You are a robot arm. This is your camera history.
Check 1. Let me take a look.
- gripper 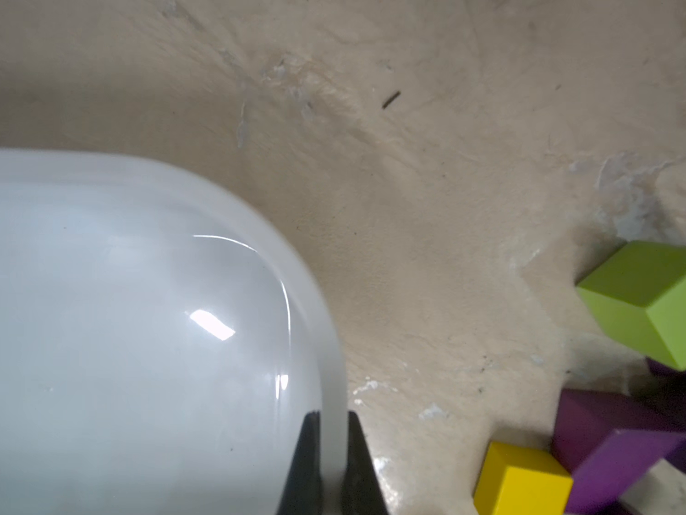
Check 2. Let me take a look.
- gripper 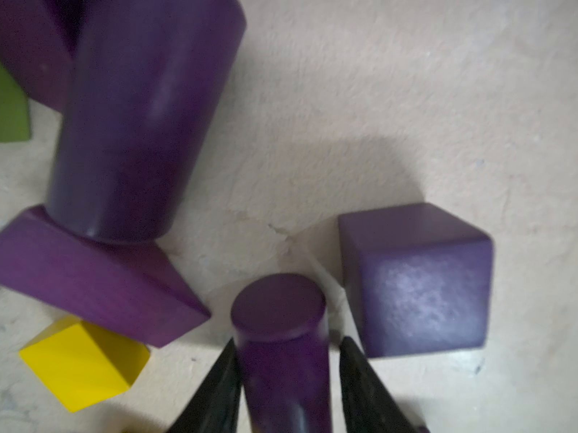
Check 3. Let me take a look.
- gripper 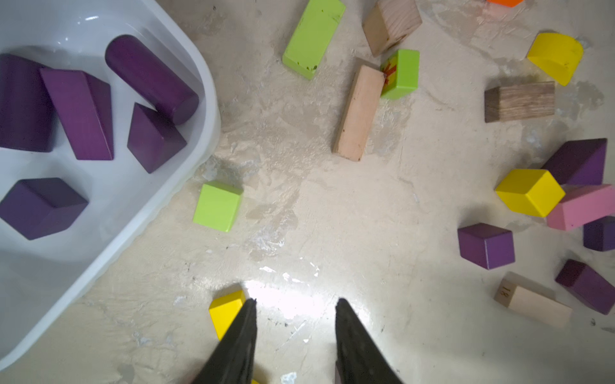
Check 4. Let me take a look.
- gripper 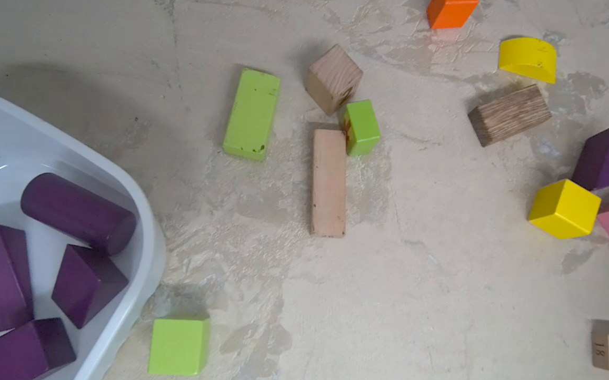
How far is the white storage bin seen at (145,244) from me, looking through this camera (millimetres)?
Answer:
190 mm
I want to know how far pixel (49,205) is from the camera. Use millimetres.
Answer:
225 mm
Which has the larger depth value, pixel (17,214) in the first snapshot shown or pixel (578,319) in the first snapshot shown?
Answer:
pixel (578,319) in the first snapshot shown
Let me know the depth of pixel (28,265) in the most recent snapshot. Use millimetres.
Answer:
244 mm
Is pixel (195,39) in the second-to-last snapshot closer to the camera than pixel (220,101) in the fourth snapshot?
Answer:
yes
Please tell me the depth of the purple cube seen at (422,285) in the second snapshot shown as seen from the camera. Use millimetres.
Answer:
57 mm
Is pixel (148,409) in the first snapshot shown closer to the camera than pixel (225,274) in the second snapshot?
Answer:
no
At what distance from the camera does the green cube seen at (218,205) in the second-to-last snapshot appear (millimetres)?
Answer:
166 mm
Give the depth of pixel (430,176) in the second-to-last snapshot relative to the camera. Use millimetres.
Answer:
215 mm
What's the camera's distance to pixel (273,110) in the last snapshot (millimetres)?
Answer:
266 mm
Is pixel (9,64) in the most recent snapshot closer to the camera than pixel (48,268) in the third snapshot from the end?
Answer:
no
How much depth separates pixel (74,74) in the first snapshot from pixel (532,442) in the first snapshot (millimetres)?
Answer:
38 mm
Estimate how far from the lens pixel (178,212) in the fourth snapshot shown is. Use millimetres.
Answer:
256 mm
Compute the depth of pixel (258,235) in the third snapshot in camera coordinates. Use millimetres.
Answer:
202 mm
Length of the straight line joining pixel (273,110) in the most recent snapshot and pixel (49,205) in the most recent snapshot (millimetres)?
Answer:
154 mm
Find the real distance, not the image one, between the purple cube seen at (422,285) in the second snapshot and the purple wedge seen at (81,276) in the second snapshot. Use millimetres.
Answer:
92 mm
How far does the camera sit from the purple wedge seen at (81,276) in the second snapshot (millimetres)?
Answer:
71 mm
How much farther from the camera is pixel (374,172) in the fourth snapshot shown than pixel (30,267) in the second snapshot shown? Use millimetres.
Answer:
206 mm
